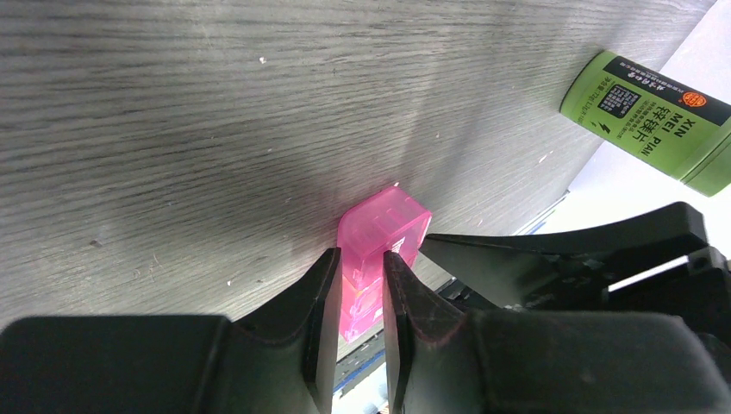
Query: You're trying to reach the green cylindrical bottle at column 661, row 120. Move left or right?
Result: right
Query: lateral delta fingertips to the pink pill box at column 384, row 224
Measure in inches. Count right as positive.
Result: +0.4
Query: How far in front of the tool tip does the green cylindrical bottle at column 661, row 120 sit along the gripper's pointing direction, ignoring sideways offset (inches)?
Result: 3.8
